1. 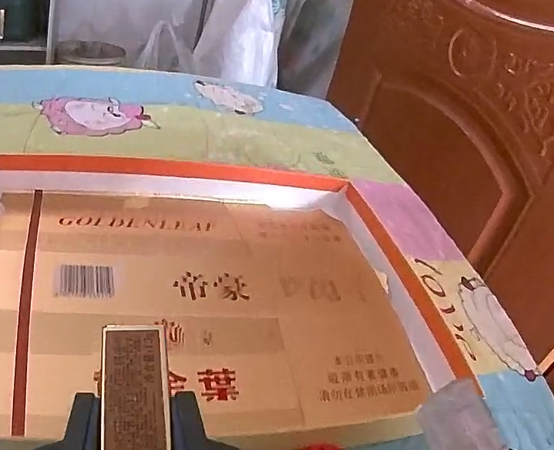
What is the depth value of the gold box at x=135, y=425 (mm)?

100 millimetres.

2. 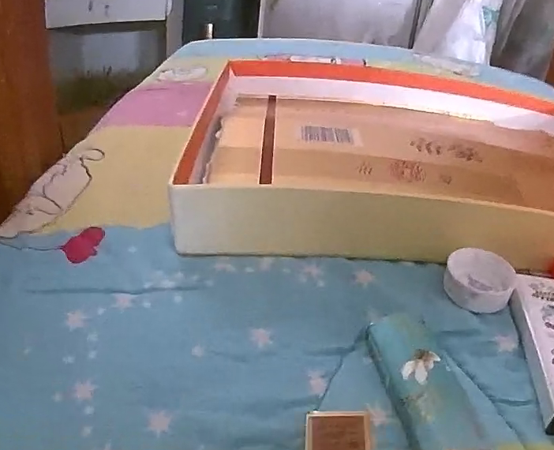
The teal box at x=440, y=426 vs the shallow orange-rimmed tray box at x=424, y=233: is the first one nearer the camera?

Yep.

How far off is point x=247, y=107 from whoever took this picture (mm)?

356 millimetres.

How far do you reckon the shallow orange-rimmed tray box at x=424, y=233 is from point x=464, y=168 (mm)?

106 millimetres.

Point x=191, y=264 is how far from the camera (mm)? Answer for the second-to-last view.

302 millimetres.

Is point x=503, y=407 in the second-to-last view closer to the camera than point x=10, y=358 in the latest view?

Nope.

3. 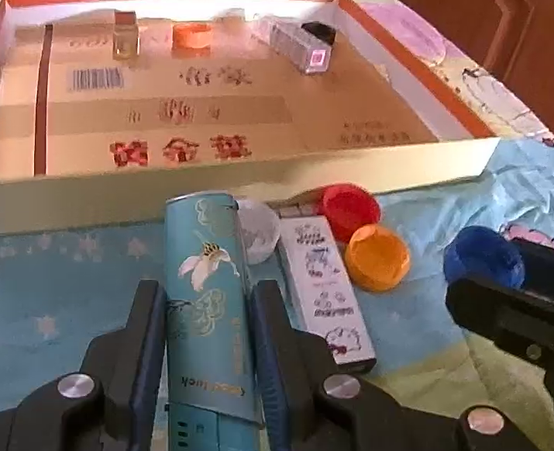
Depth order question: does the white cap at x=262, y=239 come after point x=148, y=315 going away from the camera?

Yep.

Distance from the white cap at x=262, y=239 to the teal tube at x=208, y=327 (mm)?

94 millimetres.

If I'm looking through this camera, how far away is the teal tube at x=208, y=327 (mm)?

119 millimetres.

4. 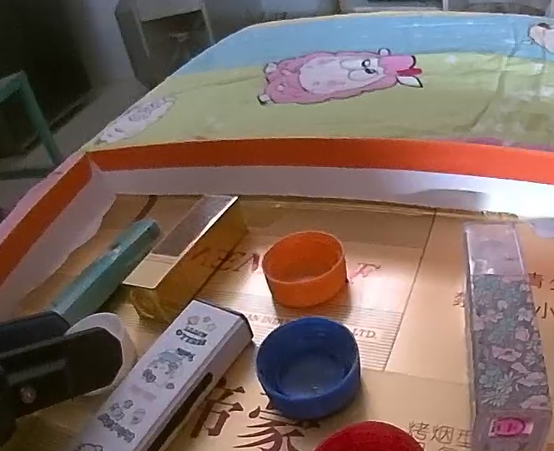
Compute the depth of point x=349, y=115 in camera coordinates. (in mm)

302 millimetres.

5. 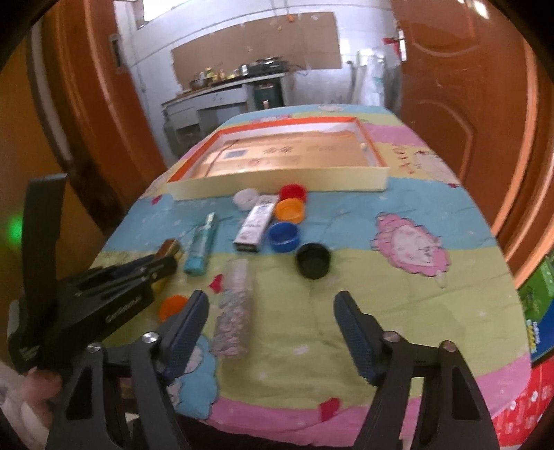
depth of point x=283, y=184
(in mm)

252 millimetres.

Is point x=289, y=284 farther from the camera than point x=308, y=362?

Yep.

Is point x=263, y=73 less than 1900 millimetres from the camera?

Yep.

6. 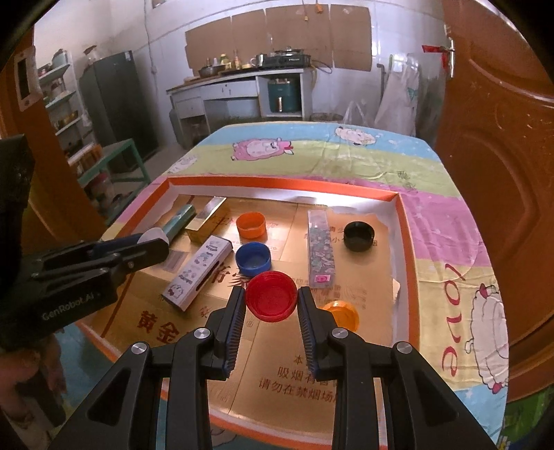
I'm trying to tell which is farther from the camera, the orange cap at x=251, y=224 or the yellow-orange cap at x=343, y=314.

The orange cap.

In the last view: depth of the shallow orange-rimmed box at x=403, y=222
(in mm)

172 millimetres.

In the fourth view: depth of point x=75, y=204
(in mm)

265 millimetres.

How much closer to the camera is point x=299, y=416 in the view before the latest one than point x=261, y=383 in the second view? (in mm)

50 millimetres.

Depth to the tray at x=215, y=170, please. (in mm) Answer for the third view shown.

205 millimetres.

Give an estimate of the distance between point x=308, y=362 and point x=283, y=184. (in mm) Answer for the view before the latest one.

195 millimetres.

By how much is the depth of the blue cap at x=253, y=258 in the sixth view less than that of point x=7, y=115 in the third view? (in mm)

46 millimetres.

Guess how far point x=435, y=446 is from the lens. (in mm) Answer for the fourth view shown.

123 millimetres.

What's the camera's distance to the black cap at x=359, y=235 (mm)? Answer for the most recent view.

188 millimetres.

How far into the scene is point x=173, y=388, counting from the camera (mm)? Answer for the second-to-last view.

117 millimetres.

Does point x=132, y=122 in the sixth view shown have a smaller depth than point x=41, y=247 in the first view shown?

Nope.

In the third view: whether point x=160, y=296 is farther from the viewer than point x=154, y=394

Yep.

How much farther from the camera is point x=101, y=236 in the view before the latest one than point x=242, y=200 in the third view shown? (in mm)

51 millimetres.

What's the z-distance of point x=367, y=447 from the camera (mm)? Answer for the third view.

70 millimetres.

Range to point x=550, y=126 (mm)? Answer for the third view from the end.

249 millimetres.

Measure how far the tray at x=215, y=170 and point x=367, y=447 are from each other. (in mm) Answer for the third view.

153 millimetres.

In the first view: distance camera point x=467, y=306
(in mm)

393 millimetres.

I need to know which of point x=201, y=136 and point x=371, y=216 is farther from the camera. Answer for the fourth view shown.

Point x=201, y=136.

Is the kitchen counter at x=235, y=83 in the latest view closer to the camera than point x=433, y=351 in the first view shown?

Nope.

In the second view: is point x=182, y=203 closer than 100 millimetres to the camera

Nope.

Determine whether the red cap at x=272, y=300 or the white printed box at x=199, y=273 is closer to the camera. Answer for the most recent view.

The red cap.

